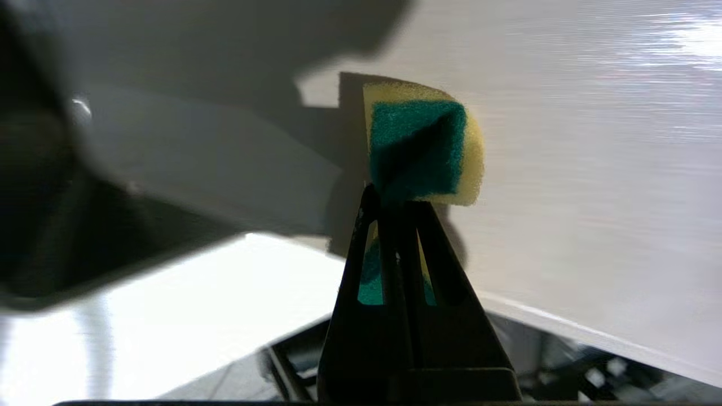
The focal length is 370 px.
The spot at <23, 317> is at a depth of 18.8 cm.
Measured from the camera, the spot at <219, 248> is 21.7 cm away.
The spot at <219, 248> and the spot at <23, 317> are 10.0 cm apart.
